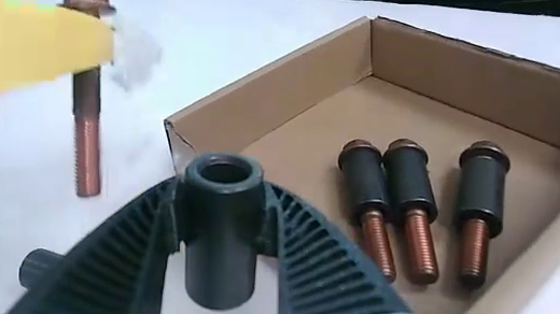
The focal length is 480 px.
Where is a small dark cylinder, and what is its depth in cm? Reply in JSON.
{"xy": [223, 189], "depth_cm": 11.1}
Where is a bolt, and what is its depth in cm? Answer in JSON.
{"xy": [360, 158], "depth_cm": 23.3}
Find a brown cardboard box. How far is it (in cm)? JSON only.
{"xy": [379, 82], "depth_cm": 31.2}
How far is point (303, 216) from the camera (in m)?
0.11
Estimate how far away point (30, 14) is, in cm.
12.0
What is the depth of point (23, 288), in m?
0.22
